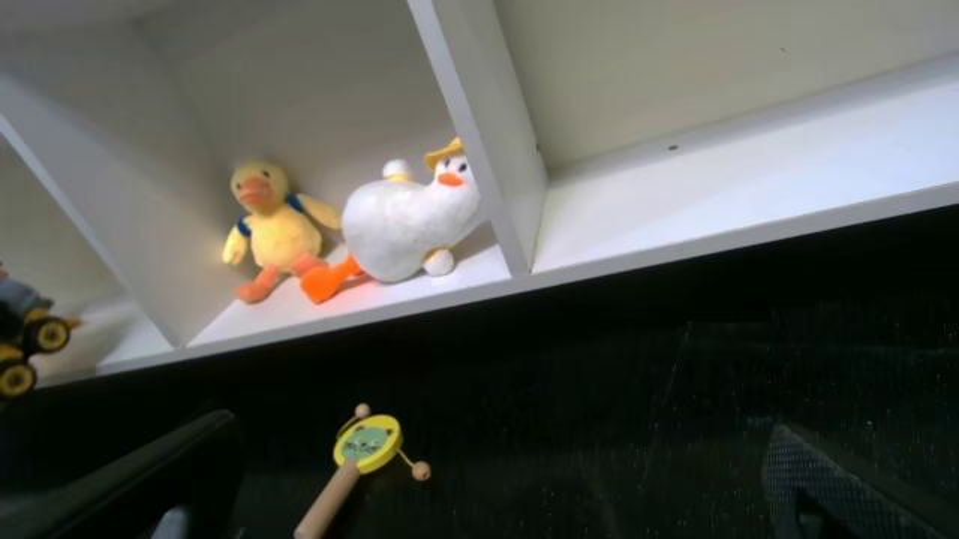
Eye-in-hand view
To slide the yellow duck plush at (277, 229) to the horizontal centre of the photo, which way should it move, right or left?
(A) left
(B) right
B
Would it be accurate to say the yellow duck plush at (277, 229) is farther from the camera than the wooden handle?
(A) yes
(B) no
A
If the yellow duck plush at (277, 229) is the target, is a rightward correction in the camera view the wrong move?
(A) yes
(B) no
A
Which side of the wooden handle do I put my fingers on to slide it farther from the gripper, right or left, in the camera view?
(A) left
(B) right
B
